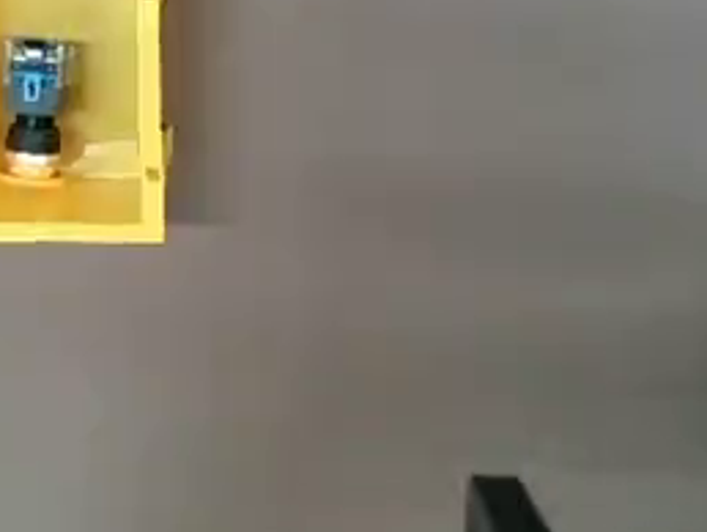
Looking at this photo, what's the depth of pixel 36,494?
approx. 650 mm

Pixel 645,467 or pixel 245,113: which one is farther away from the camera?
pixel 645,467

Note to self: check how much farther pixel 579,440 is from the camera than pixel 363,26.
approx. 102 mm

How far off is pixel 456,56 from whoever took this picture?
approx. 579 mm

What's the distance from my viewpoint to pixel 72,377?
approx. 625 mm

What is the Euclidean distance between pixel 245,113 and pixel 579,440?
approx. 282 mm

